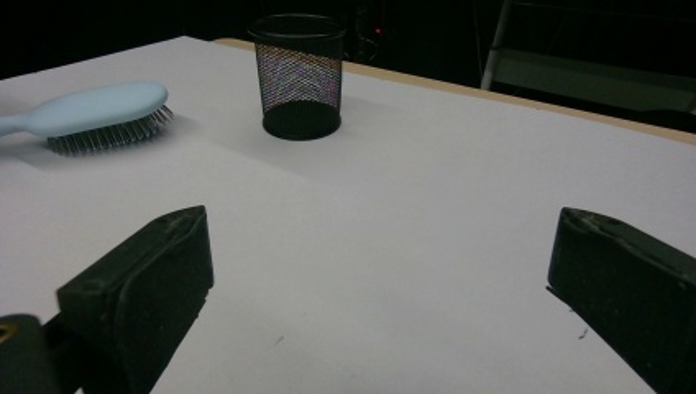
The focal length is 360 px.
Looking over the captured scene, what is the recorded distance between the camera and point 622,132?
1.247 feet

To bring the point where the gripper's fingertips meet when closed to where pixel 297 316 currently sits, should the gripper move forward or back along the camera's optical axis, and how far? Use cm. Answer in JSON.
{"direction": "forward", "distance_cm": 8.5}

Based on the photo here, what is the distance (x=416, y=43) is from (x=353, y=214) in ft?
5.882

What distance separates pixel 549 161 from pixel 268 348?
294mm

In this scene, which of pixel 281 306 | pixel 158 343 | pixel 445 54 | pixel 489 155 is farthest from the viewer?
pixel 445 54

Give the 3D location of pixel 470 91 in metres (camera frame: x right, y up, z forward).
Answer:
(0.180, 0.154, 0.517)

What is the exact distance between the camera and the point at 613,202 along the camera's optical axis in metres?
0.284

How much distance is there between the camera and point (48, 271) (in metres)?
0.216

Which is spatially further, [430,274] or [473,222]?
[473,222]

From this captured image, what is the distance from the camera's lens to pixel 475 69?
5.788 feet

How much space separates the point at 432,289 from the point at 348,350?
2.49 inches

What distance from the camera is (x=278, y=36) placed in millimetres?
288

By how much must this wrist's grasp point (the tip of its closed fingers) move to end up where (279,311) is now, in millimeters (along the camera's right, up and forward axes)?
(-46, -56, 87)

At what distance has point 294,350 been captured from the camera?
18.1 cm

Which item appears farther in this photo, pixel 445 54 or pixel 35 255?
pixel 445 54

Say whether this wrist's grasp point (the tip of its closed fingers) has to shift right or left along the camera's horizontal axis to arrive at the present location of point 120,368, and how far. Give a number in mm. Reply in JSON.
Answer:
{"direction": "left", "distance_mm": 45}

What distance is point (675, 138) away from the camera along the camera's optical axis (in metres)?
0.401

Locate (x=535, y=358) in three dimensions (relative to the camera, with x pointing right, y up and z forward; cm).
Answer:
(9.6, -8.2, 18.0)

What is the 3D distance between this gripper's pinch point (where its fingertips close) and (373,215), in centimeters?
15.4

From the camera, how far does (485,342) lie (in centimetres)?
18.7

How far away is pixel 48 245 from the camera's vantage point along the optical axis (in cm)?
23.4

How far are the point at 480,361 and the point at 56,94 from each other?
1.716ft

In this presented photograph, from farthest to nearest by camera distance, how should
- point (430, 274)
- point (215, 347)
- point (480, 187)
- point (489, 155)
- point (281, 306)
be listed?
point (489, 155), point (480, 187), point (430, 274), point (281, 306), point (215, 347)

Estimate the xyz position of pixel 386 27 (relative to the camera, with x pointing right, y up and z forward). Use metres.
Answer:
(0.210, 0.893, 1.866)

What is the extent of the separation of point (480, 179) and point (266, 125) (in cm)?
21.1

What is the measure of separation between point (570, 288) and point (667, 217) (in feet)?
0.882

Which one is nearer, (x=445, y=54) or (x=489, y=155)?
(x=489, y=155)
